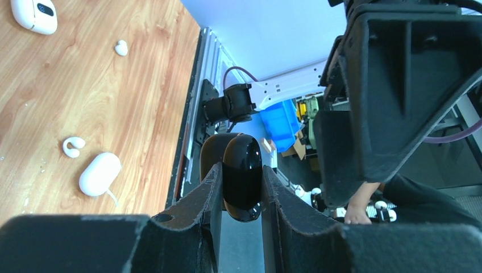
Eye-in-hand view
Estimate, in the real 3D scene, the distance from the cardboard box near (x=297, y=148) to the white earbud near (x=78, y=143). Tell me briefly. Straight-line distance, the cardboard box near (x=297, y=148) to the white earbud near (x=78, y=143): 145.4 in.
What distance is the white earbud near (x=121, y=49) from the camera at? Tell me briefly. From the viewpoint of this photo, the white earbud near (x=121, y=49) is 17.2 in away.
